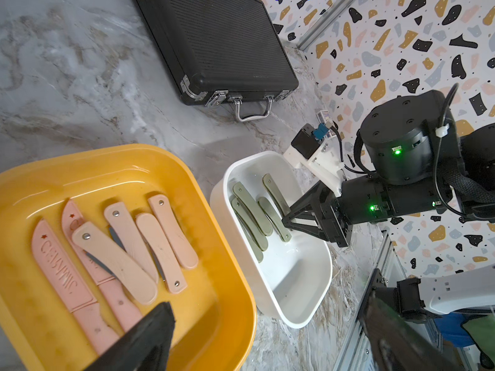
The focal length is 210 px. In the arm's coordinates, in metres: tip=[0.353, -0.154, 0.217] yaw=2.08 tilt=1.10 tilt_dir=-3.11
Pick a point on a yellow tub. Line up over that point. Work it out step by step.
Yellow tub: pixel (123, 173)
Where the gripper would land: (148, 305)
Gap right in the picture ≈ -0.060 m
Gap up in the picture ≈ 0.127 m
Picture right, in the arm's axes = (cos(yaw), sin(yaw)) = (cos(2.08), sin(2.08)) = (-0.487, 0.873)
Picture up, in the arm's axes = (-sin(yaw), cos(yaw)) = (-0.873, -0.487)
Move = gap right × picture right + gap up × picture up = -0.060 × (-0.487, 0.873) + 0.127 × (-0.873, -0.487) = (-0.082, -0.114) m
Target = tip + move = (0.353, -0.154) + (-0.082, -0.114) = (0.271, -0.268) m
Distance to move = √((-0.082)² + (-0.114)²) = 0.140 m
Already lined up (within 0.02 m)? 0.140 ≥ 0.02, so no
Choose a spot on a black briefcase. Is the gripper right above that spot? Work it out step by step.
Black briefcase: pixel (216, 39)
Where the gripper would land: (148, 305)
Gap right in the picture ≈ 0.001 m
Gap up in the picture ≈ 0.363 m
Picture right, in the arm's axes = (cos(yaw), sin(yaw)) = (cos(2.08), sin(2.08)) = (-0.487, 0.873)
Picture up, in the arm's axes = (-sin(yaw), cos(yaw)) = (-0.873, -0.487)
Move = gap right × picture right + gap up × picture up = 0.001 × (-0.487, 0.873) + 0.363 × (-0.873, -0.487) = (-0.317, -0.176) m
Target = tip + move = (0.353, -0.154) + (-0.317, -0.176) = (0.036, -0.330) m
Distance to move = √((-0.317)² + (-0.176)²) = 0.363 m
Lined up (within 0.02 m)? 0.363 ≥ 0.02, so no
